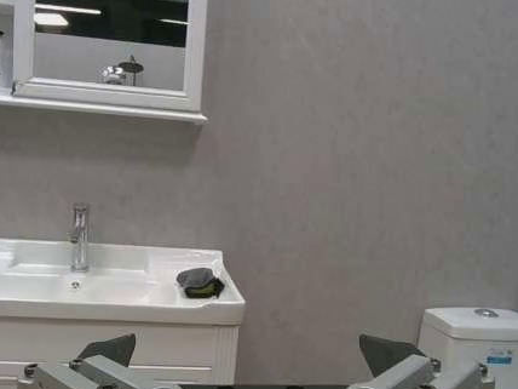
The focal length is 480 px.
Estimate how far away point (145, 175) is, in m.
1.380
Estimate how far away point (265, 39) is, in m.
1.370
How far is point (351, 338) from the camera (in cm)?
153.2
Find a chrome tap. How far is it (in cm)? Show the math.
Location: (79, 236)
Opposite edges: (79, 204), (79, 272)
Size in the image = 272 - 204 = 68 px
True size: about 19.0 cm
Distance from the camera = focal length * true size / size in the image = 480 * 19.0 / 68 = 134.1 cm
